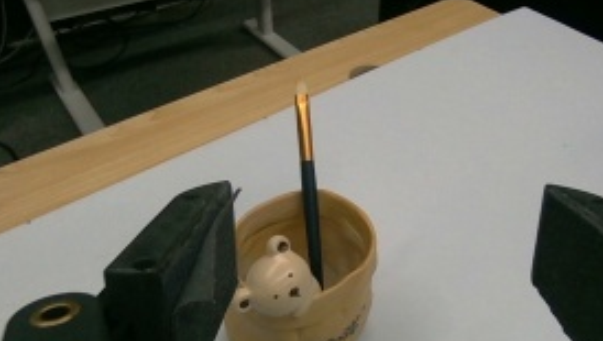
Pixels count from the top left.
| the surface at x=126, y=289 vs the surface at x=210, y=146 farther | the surface at x=210, y=146 |
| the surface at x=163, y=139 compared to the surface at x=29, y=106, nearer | the surface at x=163, y=139 |
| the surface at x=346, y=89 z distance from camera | 46.6 cm |
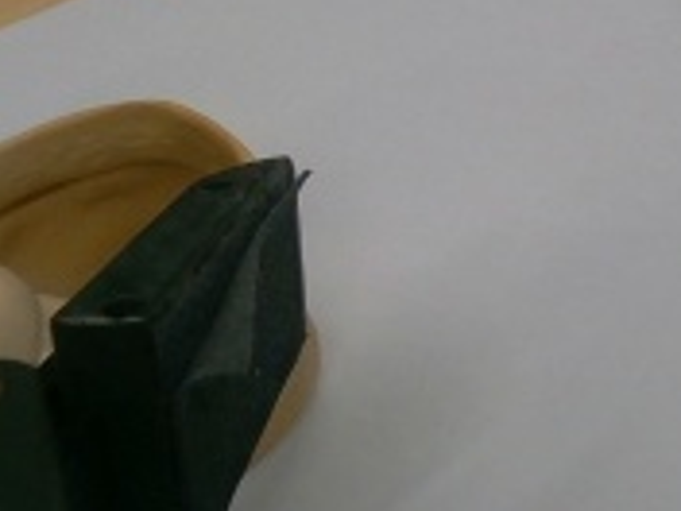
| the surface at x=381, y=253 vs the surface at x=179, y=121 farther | the surface at x=381, y=253 |
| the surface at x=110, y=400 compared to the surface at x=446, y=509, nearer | the surface at x=110, y=400 |
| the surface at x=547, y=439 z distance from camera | 22.6 cm |
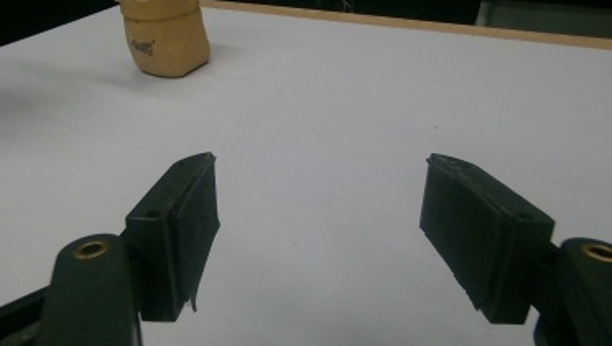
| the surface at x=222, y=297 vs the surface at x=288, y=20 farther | the surface at x=288, y=20 |
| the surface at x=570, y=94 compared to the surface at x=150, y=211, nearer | the surface at x=150, y=211 |
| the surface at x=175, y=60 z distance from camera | 34.1 cm |
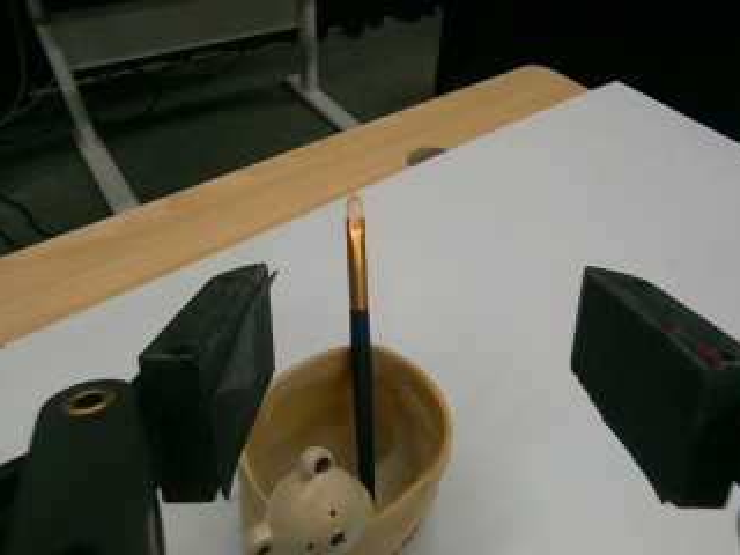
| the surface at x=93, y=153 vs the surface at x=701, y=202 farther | the surface at x=93, y=153 |
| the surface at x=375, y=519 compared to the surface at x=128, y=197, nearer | the surface at x=375, y=519 |
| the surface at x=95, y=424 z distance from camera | 6.2 cm |
